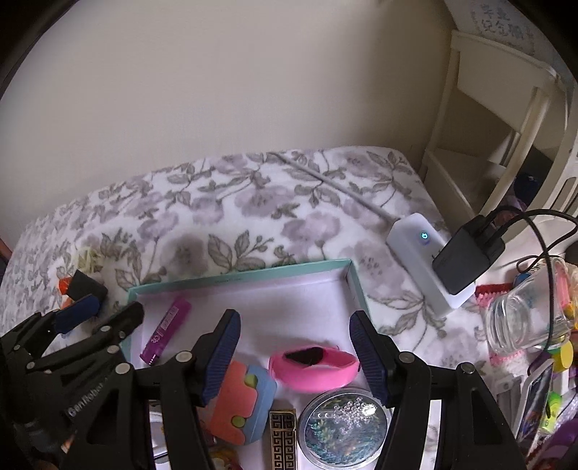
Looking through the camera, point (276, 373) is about 14.1cm away.
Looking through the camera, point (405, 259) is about 21.8cm away.
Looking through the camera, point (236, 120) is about 32.3cm away.
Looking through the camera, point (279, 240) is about 24.7cm away.
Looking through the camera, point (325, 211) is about 26.7cm away.
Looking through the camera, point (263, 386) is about 14.7cm away.
